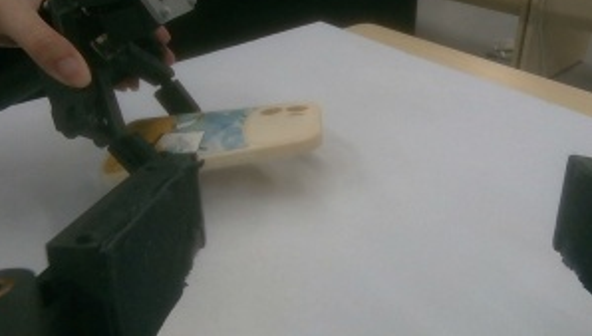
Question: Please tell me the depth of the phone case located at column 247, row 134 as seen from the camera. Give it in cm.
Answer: 32.5 centimetres

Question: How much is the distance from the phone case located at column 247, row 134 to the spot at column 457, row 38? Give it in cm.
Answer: 233.3 centimetres

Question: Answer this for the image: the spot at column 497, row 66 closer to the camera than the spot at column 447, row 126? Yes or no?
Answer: no

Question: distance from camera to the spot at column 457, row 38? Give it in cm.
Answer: 233.4 centimetres

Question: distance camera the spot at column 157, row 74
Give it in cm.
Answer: 35.9 centimetres

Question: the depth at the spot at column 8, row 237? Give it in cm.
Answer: 33.4 centimetres

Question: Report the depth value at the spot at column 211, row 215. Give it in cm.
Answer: 33.0 centimetres

